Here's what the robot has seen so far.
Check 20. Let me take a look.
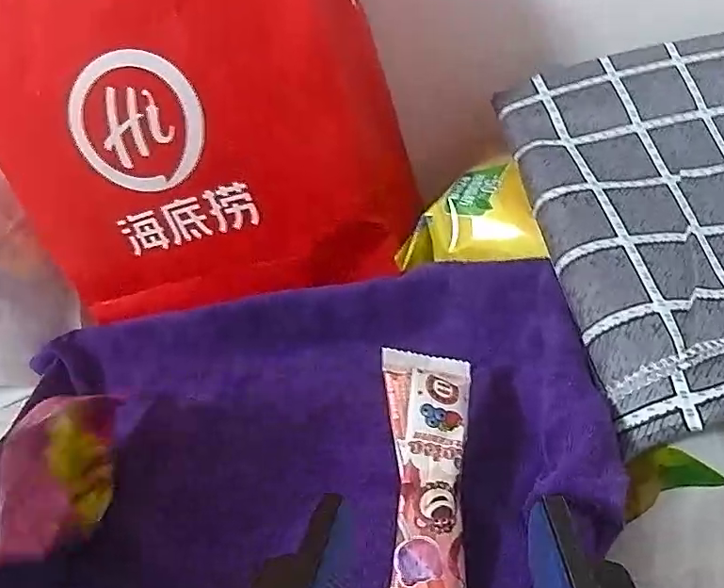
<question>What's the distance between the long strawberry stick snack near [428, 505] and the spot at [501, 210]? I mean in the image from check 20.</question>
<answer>Best guess: 16.9 cm.</answer>
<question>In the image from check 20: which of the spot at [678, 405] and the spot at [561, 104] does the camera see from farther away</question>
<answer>The spot at [561, 104] is the farther one.</answer>
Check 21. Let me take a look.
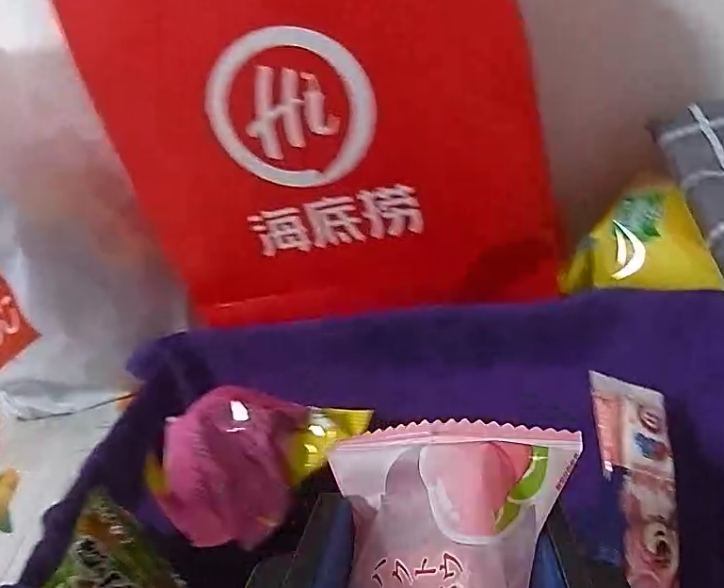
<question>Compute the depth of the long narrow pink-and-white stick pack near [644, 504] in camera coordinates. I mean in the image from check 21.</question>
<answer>About 17.0 cm from the camera.</answer>
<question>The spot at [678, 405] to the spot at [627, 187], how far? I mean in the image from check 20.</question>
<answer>Around 12.3 cm.</answer>
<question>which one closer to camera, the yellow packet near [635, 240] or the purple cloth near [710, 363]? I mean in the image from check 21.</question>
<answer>That would be the purple cloth.</answer>
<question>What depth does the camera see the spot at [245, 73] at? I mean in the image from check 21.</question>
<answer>Close to 26.3 cm.</answer>
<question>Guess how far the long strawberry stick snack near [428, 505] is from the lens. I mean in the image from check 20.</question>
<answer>The camera is 19.2 cm from the long strawberry stick snack near [428, 505].</answer>
